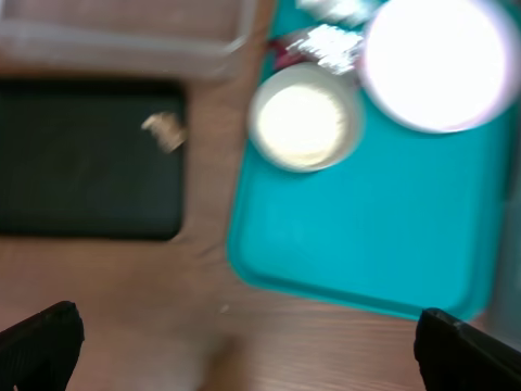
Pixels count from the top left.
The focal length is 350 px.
<question>For alignment with the black tray seen at (59, 172), is a rightward move of the end effector required?</question>
<answer>No.</answer>
<question>In the approach direction, what's the distance between the fingertips and the teal tray seen at (368, 235)? Use cm.</question>
<answer>The axial distance from the jaws to the teal tray seen at (368, 235) is 28.4 cm.</answer>
<question>what's the side-to-side gap from the fingers to the teal tray seen at (368, 235)
Use cm.</question>
<answer>The side-to-side move that centers the gripper on the teal tray seen at (368, 235) is 14.1 cm to the right.</answer>
